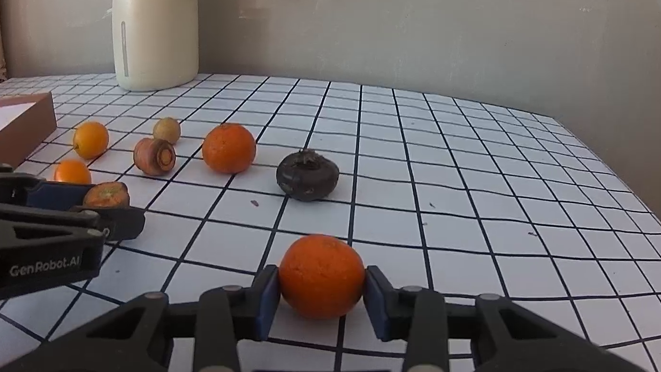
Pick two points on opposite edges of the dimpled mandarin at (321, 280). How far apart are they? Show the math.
Physical size ≈ 3.4 cm
Edges: (321, 234), (321, 320)
Size in the image = 320 - 234 = 86 px
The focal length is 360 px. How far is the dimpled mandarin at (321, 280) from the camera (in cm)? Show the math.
Distance = focal length · physical size / size in the image = 360 · 3.4 / 86 = 14.2 cm
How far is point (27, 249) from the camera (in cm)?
8.8
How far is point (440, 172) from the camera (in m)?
0.307
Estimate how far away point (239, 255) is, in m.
0.202
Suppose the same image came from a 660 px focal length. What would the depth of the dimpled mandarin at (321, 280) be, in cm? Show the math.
Distance = focal length · physical size / size in the image = 660 · 3.4 / 86 = 26.1 cm
